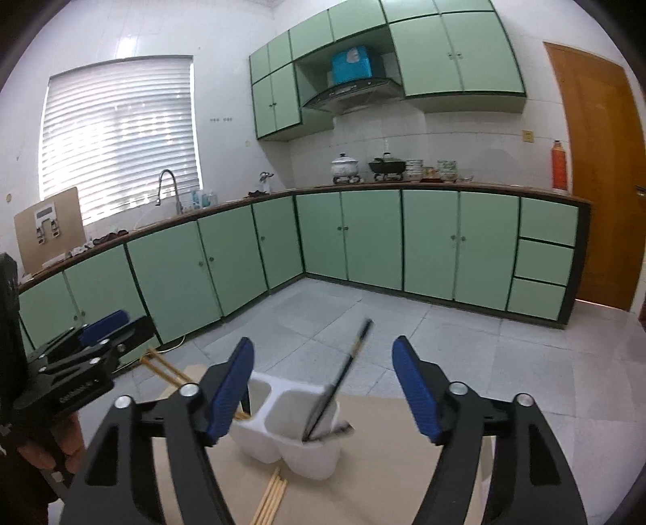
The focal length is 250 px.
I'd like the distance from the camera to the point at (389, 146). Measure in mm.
roughly 1859mm
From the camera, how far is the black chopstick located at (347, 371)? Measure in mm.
roughly 239mm
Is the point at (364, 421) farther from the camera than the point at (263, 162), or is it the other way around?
the point at (263, 162)
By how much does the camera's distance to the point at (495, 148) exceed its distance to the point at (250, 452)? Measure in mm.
roughly 1040mm
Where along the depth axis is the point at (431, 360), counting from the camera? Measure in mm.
roughly 1085mm
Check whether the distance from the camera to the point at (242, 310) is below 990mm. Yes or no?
no
